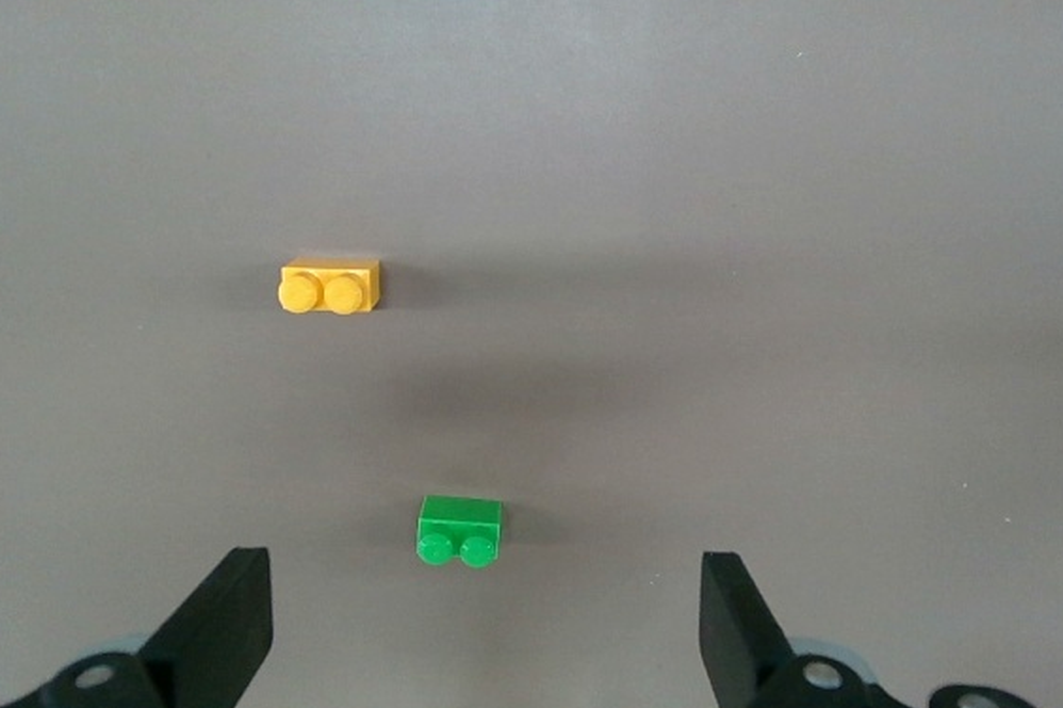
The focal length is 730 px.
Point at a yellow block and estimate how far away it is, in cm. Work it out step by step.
Pixel: (317, 285)
Opposite edges: (279, 286), (379, 286)
Size in the image = 379 − 279 = 100 px
Real size ≈ 6.7 cm
Depth = focal length × real size / size in the image = 730 × 6.7 / 100 = 48.9 cm
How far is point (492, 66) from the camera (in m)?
0.522
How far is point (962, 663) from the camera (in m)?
0.650
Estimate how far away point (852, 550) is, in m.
0.619
